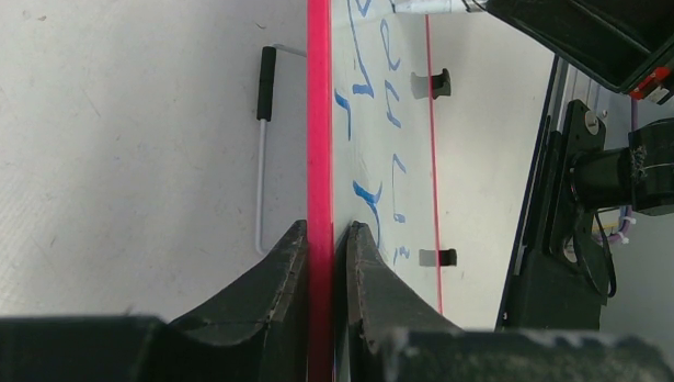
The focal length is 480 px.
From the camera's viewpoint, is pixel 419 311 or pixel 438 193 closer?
pixel 419 311

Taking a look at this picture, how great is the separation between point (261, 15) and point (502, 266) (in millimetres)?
313

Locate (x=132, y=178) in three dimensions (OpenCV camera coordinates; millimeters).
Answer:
(-124, -8, 289)

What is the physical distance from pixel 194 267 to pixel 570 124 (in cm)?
44.1

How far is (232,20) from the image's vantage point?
13.22 inches

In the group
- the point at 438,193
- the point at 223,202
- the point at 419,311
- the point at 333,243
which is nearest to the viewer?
the point at 419,311

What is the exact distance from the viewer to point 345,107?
0.15 m

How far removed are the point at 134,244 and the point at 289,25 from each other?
19.4 centimetres

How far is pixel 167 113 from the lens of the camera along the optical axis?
30.4cm

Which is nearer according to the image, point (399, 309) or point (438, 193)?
point (399, 309)

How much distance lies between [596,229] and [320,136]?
1.695 ft

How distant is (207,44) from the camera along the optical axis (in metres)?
0.32

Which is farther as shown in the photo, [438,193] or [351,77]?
[438,193]

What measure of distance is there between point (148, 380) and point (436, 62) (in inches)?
17.21

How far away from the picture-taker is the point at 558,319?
48.4cm

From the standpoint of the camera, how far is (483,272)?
440 mm

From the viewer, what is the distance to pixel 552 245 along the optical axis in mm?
490

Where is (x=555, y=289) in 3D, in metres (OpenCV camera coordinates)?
(0.226, 0.101, 0.488)

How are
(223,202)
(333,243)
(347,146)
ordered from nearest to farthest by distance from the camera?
(333,243)
(347,146)
(223,202)

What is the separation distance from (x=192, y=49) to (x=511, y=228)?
1.105 ft

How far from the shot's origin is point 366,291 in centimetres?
8.9

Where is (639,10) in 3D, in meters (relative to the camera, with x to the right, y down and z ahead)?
(0.141, -0.084, 0.214)

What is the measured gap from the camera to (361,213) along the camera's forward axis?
0.524ft
